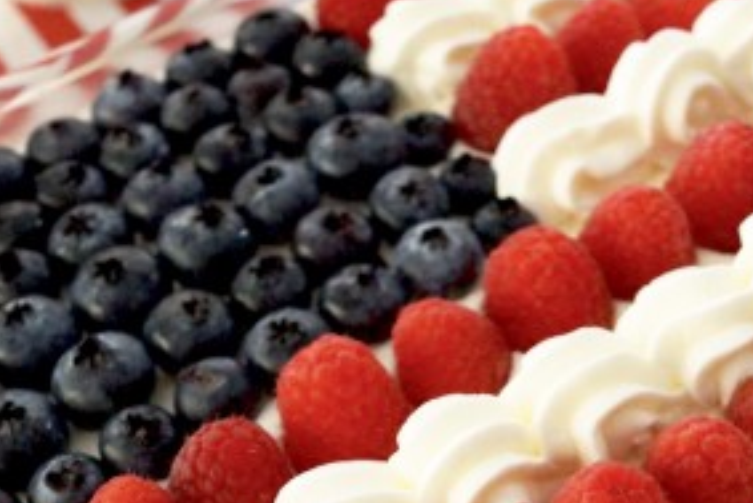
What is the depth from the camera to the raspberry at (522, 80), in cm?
29.1
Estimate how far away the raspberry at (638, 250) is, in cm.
27.3
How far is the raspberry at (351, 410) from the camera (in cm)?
24.5
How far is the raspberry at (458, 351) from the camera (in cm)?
27.0
